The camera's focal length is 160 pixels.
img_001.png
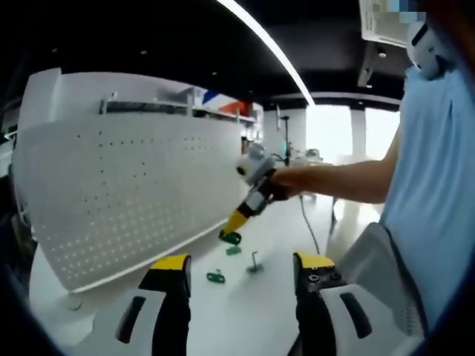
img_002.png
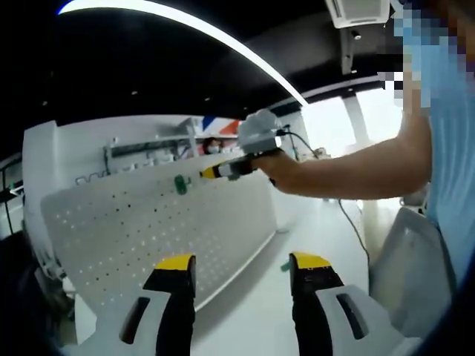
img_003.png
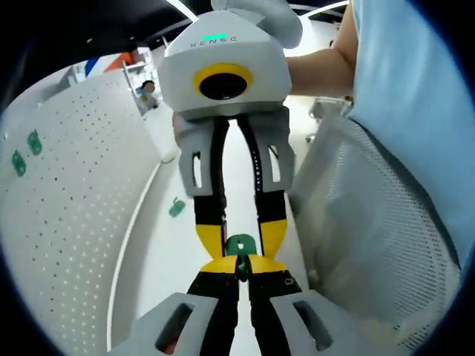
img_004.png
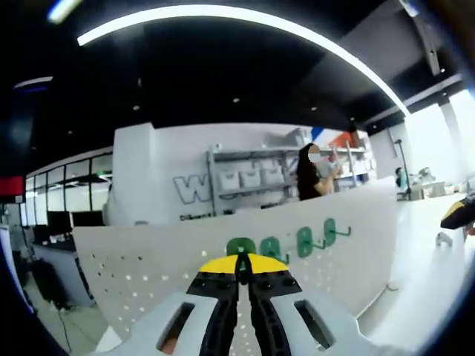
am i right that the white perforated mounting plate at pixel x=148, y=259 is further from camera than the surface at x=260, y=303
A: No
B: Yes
B
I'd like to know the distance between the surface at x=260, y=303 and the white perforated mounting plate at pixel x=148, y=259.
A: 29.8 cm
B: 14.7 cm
B
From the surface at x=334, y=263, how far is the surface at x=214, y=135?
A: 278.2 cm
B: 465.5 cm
A
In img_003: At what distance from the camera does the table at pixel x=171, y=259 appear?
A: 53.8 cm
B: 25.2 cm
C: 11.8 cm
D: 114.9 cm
B
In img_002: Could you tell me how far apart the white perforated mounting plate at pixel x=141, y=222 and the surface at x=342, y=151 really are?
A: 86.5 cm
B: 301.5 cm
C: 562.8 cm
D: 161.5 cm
C
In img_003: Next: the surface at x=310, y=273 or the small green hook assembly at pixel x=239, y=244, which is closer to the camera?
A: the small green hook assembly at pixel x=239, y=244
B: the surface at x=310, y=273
A
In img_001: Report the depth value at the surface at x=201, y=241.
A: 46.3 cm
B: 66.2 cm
A
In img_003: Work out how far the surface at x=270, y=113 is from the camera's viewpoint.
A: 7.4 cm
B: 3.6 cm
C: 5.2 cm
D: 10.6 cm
D
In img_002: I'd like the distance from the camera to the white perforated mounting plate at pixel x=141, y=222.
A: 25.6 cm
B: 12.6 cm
A
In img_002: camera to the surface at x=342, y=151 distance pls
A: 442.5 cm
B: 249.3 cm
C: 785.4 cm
A
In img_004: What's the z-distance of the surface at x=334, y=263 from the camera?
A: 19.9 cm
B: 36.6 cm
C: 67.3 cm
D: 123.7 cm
A
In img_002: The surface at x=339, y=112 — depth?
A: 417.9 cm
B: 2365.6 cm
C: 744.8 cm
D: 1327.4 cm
A
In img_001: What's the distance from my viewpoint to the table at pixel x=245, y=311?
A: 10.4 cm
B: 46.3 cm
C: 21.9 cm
C
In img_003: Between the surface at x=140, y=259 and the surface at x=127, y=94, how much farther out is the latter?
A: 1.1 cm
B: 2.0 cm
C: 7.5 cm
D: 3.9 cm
C
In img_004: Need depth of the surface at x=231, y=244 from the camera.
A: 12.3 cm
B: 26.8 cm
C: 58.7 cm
A
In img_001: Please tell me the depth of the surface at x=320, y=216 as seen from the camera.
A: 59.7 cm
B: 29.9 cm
A
